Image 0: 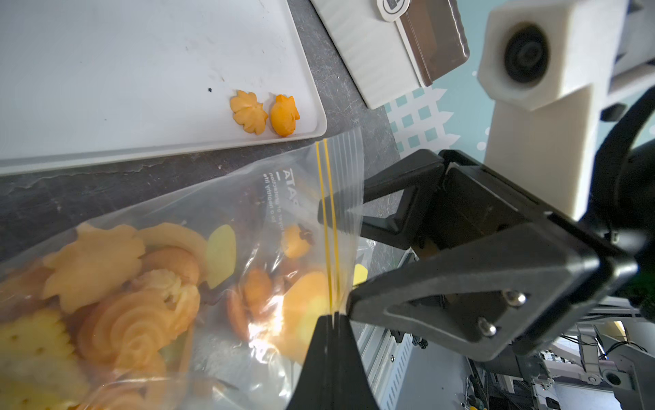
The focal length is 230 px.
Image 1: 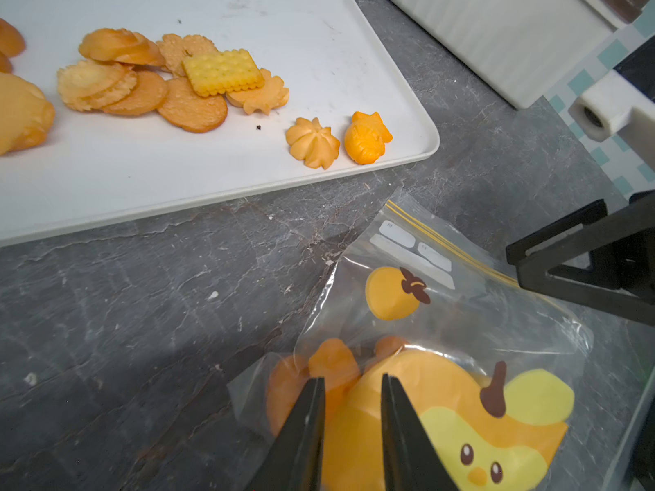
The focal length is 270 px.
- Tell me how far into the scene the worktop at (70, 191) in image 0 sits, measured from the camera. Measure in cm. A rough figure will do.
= 13
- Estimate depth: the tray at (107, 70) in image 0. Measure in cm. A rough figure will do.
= 16
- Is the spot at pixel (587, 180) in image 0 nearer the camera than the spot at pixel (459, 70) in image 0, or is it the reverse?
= spot at pixel (587, 180) in image 0
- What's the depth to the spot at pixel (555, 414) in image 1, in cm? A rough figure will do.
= 13
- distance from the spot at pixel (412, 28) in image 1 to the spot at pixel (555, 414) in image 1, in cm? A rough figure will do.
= 45
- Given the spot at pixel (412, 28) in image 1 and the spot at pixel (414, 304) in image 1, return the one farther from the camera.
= spot at pixel (412, 28) in image 1
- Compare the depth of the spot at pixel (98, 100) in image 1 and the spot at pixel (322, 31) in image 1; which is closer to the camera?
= spot at pixel (98, 100) in image 1
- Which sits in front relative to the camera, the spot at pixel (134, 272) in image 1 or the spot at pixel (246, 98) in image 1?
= spot at pixel (134, 272) in image 1
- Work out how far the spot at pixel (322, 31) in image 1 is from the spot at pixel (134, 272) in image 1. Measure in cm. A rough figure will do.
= 28
